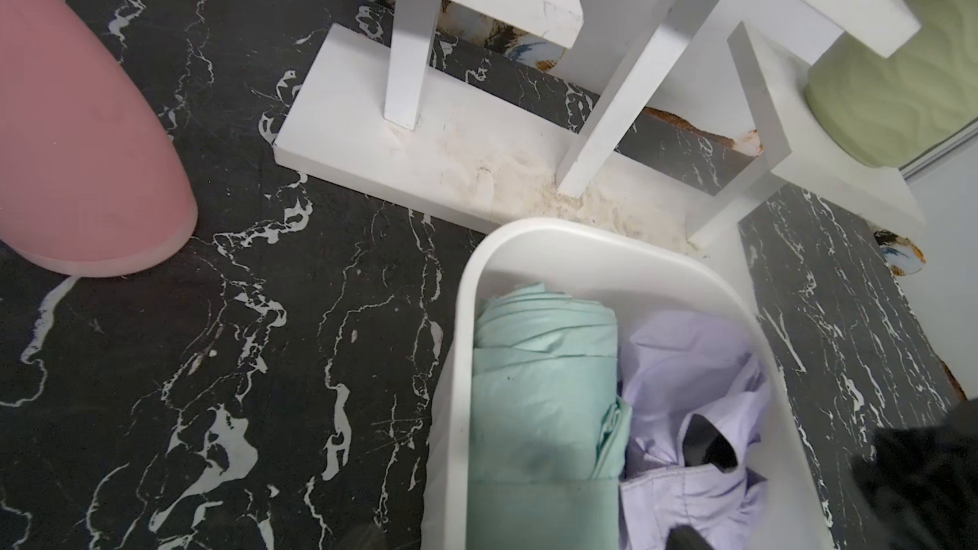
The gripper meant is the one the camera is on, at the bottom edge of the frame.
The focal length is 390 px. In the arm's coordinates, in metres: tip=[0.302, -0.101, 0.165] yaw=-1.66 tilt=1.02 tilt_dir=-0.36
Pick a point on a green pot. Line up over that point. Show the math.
Green pot: pixel (893, 104)
Spot straight below the gripper: (420, 548)
Error right in the picture: about 0.237 m
Error up in the picture: about 0.235 m
Picture right, in the arm's axes = (cos(yaw), sin(yaw)) = (cos(-1.66), sin(-1.66)) = (-0.089, -0.996)
Picture up, in the arm's axes = (-sin(yaw), cos(yaw)) = (0.996, -0.089)
Move = error right * picture right + error up * picture up = 0.237 * (-0.089, -0.996) + 0.235 * (0.996, -0.089) = (0.213, -0.257) m
Target = tip + move = (0.302, -0.101) + (0.213, -0.257) = (0.515, -0.358) m
Length of the move = sqrt(0.213^2 + (-0.257)^2) = 0.334 m
Lined up before moving (within 0.02 m)? 0.334 >= 0.02, so no
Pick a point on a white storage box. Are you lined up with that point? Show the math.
White storage box: pixel (594, 265)
Spot straight below the gripper: (420, 548)
Error right in the picture: about 0.047 m
Error up in the picture: about 0.113 m
Picture right, in the arm's axes = (cos(yaw), sin(yaw)) = (cos(-1.66), sin(-1.66)) = (-0.089, -0.996)
Picture up, in the arm's axes = (-sin(yaw), cos(yaw)) = (0.996, -0.089)
Move = error right * picture right + error up * picture up = 0.047 * (-0.089, -0.996) + 0.113 * (0.996, -0.089) = (0.108, -0.057) m
Target = tip + move = (0.302, -0.101) + (0.108, -0.057) = (0.410, -0.158) m
Length of the move = sqrt(0.108^2 + (-0.057)^2) = 0.122 m
Lined up (within 0.02 m)? 0.122 >= 0.02, so no
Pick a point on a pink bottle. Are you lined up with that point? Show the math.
Pink bottle: pixel (92, 207)
Spot straight below the gripper: (420, 548)
Error right in the picture: about -0.172 m
Error up in the picture: about 0.128 m
Picture right, in the arm's axes = (cos(yaw), sin(yaw)) = (cos(-1.66), sin(-1.66)) = (-0.089, -0.996)
Picture up, in the arm's axes = (-sin(yaw), cos(yaw)) = (0.996, -0.089)
Move = error right * picture right + error up * picture up = -0.172 * (-0.089, -0.996) + 0.128 * (0.996, -0.089) = (0.143, 0.160) m
Target = tip + move = (0.302, -0.101) + (0.143, 0.160) = (0.445, 0.059) m
Length of the move = sqrt(0.143^2 + 0.160^2) = 0.215 m
Lined up (within 0.02 m)? 0.215 >= 0.02, so no
